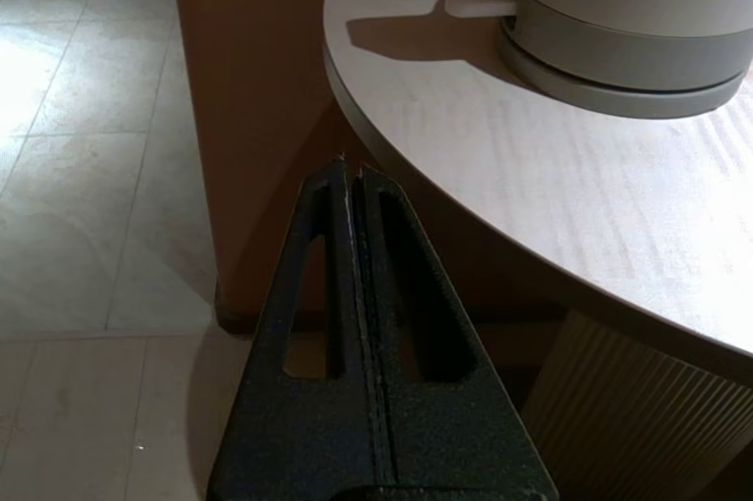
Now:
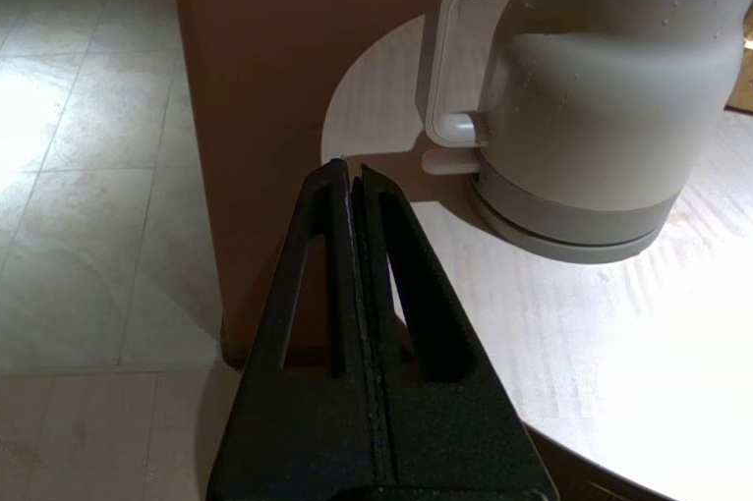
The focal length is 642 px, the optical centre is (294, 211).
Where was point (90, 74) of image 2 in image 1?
[83, 40]
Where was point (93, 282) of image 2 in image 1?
[81, 246]
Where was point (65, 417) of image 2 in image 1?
[47, 383]
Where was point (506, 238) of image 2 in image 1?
[551, 94]
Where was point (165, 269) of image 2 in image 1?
[157, 233]
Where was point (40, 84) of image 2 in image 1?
[31, 51]
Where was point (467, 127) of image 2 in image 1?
out of view
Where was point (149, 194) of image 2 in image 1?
[142, 157]
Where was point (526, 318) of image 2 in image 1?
[582, 173]
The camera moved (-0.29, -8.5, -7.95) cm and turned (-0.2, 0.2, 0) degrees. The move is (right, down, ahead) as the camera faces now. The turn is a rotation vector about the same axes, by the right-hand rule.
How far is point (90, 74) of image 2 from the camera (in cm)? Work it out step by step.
In image 1: (83, 40)
Lens distortion: small
Without the rotation = (83, 40) rotated by (0.2, -0.2, 0) degrees = (80, 37)
Disparity in y = 37 − 74 = -37 px
Pixels from centre = 37 − 211 = -174 px
Depth = (focal length × move down − pixels from centre × move ahead) / disparity = (642 × (-8.5) − (-174) × (-7.95)) / (-37) = (-5457 − 1383.3) / (-37) = -6840.3 / (-37) = 184.9 cm
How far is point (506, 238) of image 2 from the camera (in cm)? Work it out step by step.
In image 1: (551, 94)
Lens distortion: small
Without the rotation = (551, 94) rotated by (0.2, -0.2, 0) degrees = (549, 92)
Disparity in y = 92 − 238 = -146 px
Pixels from centre = 92 − 211 = -119 px
Depth = (focal length × move down − pixels from centre × move ahead) / disparity = (642 × (-8.5) − (-119) × (-7.95)) / (-146) = (-5457 − 946.05) / (-146) = -6403.05 / (-146) = 43.9 cm
